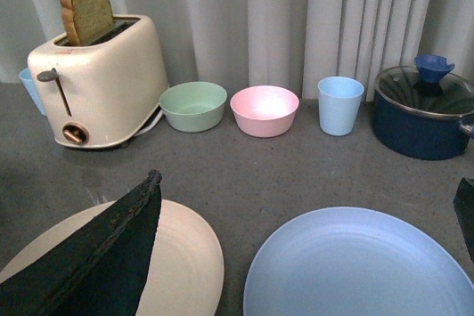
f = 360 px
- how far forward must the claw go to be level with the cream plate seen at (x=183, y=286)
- ~14.1 cm
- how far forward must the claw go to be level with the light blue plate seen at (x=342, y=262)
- ~17.4 cm
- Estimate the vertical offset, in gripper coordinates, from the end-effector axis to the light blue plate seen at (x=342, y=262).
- 26.8 cm down
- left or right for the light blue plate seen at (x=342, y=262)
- Right
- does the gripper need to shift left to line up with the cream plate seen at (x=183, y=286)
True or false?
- True
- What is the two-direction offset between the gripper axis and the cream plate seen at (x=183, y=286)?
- 10.1 cm left, then 26.2 cm down
